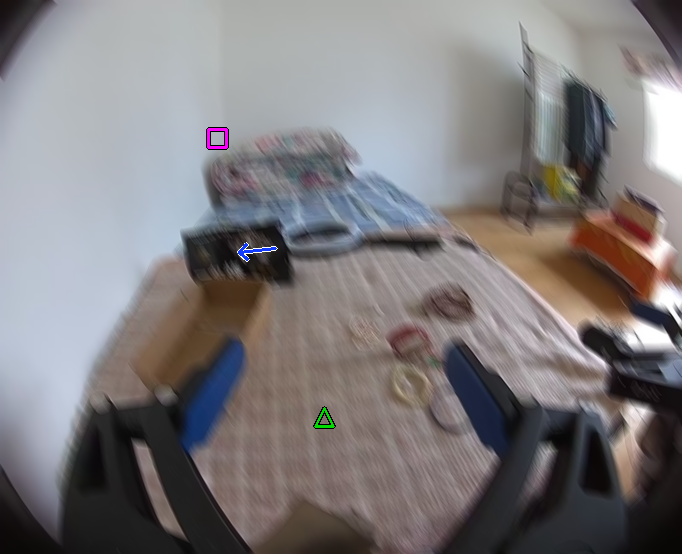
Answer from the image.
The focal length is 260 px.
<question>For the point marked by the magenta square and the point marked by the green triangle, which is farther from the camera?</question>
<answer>the point marked by the magenta square</answer>
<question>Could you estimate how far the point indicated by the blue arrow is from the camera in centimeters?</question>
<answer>54.4 cm</answer>
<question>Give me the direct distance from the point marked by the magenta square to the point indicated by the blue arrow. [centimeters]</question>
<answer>120.3 cm</answer>
